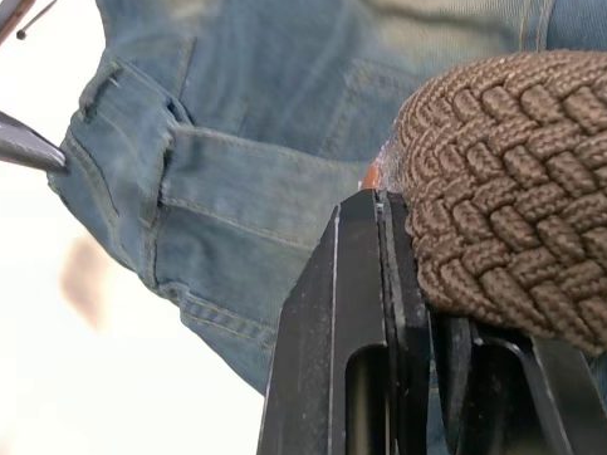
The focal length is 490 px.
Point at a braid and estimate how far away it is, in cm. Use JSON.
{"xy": [578, 221], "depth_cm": 5.8}
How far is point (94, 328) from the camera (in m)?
0.358
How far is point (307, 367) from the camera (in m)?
0.059
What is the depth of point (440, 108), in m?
0.072
